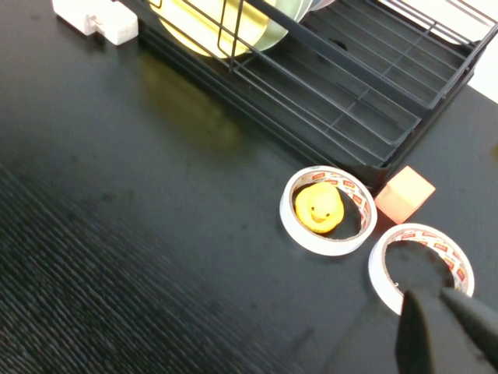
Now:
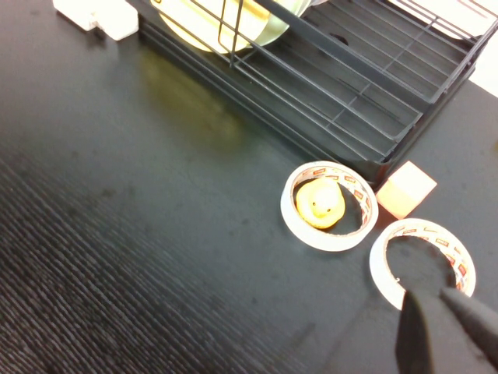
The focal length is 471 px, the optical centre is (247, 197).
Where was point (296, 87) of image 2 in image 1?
[295, 92]
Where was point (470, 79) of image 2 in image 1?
[469, 83]
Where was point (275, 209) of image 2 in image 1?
[274, 213]
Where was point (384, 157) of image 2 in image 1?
[382, 161]
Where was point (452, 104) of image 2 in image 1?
[450, 109]
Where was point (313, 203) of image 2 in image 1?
[312, 208]
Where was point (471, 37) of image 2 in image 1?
[469, 42]
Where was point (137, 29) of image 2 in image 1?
[137, 34]
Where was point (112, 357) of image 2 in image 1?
[111, 361]
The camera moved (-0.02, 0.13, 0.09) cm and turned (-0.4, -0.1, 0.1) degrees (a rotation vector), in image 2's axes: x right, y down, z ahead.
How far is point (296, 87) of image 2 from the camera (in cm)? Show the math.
Same point in image 1: (295, 92)
Lens distortion: small
Corrected for the turn = (295, 92) rotated by (0.4, 0.1, -0.1) degrees = (296, 88)
Parallax in y = 88 - 87 = 1 px, too small to triangulate
Estimated depth ≈ 52.9 cm
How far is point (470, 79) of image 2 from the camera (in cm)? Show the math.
Same point in image 1: (469, 83)
Lens distortion: small
Corrected for the turn = (469, 83) rotated by (0.4, 0.1, -0.1) degrees = (470, 79)
Parallax in x = 470 - 470 = 0 px, too small to triangulate
Estimated depth ≈ 63.0 cm
